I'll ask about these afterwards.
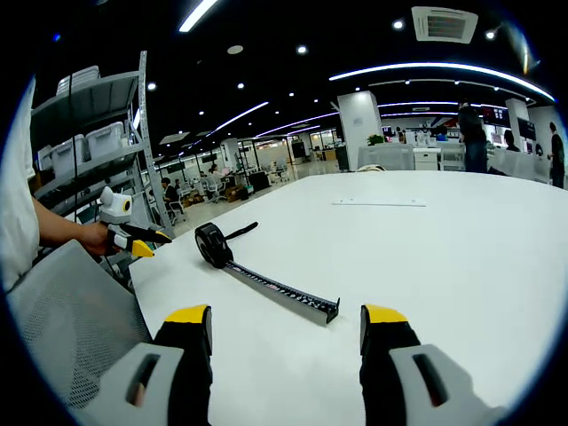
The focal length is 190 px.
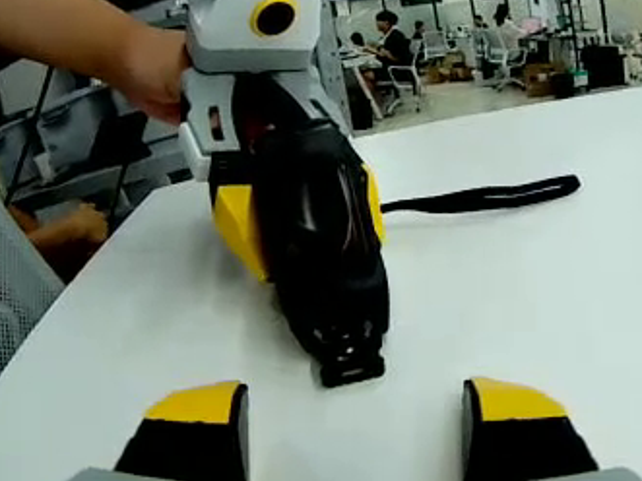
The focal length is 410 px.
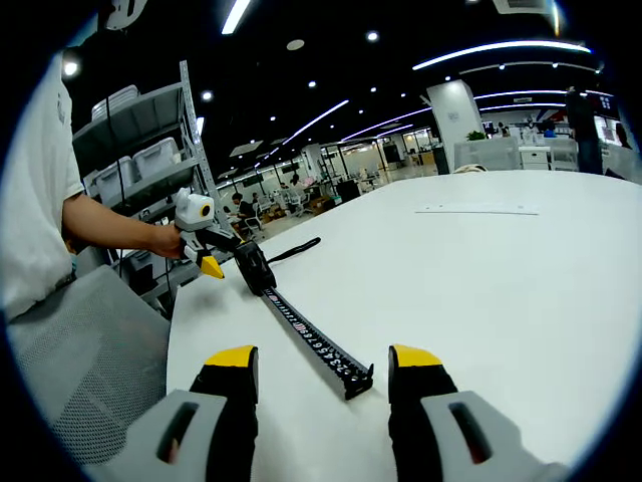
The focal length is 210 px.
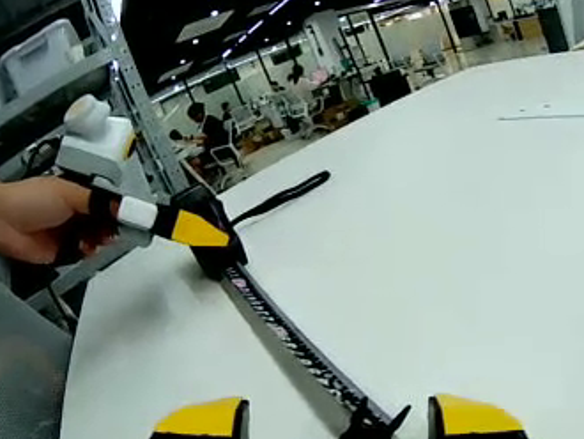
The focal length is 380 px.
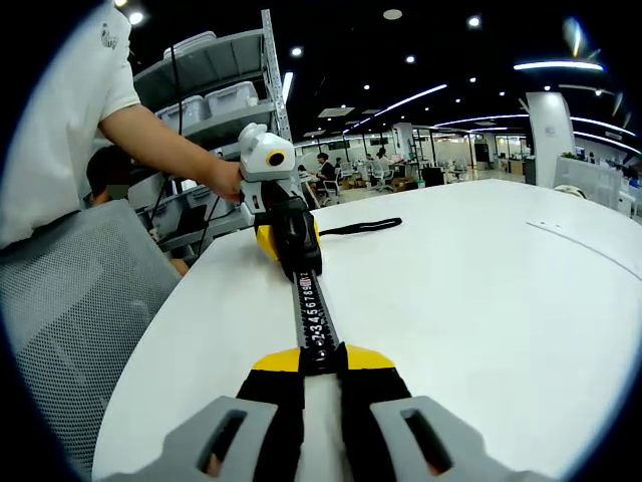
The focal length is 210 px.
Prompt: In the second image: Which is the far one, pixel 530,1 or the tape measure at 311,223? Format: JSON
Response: {"answer": "pixel 530,1"}

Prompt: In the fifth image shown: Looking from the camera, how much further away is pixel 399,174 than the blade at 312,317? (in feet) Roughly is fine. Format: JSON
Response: {"answer_ft": 14}

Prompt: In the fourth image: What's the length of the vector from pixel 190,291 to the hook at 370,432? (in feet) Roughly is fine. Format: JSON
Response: {"answer_ft": 1}

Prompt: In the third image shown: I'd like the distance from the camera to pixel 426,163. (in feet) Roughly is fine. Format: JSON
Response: {"answer_ft": 16}

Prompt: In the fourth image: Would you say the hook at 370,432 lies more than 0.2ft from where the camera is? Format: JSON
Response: {"answer": true}

